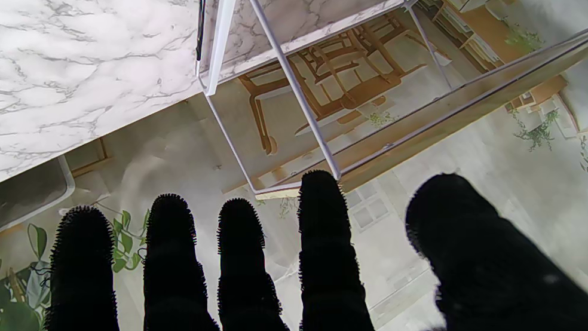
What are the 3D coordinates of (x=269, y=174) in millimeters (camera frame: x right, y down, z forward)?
(-58, 22, 746)

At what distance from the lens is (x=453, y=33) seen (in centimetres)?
100.7

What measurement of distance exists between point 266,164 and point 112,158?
0.334 meters

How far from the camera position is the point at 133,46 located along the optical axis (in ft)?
0.915

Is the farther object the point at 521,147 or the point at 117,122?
the point at 521,147

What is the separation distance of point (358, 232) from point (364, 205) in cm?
6.3

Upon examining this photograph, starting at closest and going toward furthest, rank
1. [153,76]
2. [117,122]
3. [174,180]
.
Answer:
1. [153,76]
2. [117,122]
3. [174,180]

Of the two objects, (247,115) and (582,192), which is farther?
(582,192)

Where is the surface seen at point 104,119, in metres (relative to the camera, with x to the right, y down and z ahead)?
(-0.249, -0.060, 0.406)

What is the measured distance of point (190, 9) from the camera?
273mm

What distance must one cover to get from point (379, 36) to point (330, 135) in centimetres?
35.7

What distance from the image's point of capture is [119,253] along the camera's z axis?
608 millimetres

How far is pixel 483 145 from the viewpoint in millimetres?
891

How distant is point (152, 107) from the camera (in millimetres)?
453

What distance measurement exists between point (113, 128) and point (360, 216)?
53.2cm

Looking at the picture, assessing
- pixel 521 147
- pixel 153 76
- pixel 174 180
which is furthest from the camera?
pixel 521 147

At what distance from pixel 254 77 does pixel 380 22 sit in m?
0.431

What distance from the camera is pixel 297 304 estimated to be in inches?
26.18

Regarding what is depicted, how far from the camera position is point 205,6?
278 mm

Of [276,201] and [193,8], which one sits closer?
[193,8]

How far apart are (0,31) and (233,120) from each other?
1.895 feet

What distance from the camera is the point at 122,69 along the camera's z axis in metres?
0.309

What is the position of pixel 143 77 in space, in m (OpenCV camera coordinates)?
(-0.169, -0.098, 0.351)
